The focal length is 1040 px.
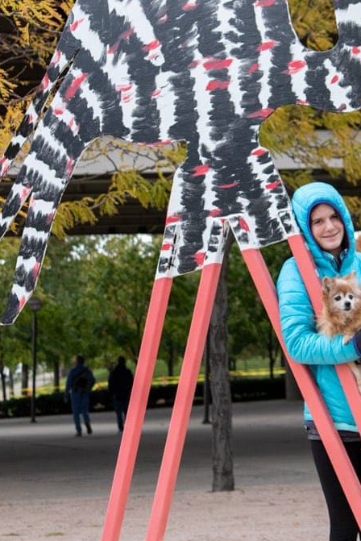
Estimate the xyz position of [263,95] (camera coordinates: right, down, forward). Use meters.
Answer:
(0.35, -0.73, 4.32)

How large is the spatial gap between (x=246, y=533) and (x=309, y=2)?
5157mm

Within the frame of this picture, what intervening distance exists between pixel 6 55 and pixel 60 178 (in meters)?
12.4

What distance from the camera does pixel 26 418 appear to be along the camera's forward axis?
31588 millimetres

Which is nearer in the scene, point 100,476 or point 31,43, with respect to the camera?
point 31,43

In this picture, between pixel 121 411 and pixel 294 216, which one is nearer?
pixel 294 216

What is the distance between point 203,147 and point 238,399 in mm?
31627

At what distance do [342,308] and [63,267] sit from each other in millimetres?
34197

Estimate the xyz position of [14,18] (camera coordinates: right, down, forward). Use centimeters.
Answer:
(-161, -243, 1000)

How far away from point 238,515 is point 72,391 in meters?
11.9

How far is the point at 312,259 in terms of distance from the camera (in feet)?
13.7

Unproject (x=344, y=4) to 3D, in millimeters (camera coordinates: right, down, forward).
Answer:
(664, -1077, 4153)

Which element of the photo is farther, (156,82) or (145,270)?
(145,270)

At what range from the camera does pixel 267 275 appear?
14.2 feet

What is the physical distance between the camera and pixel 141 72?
4469 millimetres

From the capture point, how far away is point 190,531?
8.57m

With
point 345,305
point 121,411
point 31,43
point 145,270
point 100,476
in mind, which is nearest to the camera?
point 345,305

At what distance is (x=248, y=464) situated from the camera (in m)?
13.9

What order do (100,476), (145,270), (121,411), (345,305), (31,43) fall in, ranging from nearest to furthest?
1. (345,305)
2. (31,43)
3. (100,476)
4. (121,411)
5. (145,270)

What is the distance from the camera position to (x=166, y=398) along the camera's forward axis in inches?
1349

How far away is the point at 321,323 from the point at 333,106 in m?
0.91

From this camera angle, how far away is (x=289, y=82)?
4283 millimetres

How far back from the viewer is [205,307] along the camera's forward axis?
4.32 m
